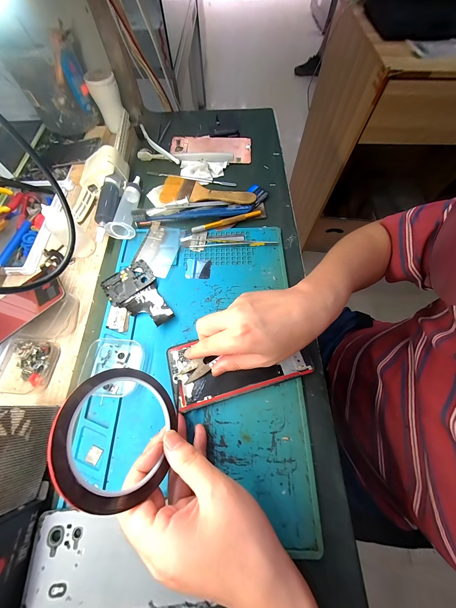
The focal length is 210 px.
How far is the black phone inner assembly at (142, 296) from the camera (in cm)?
29.0
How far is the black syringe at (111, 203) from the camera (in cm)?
33.9
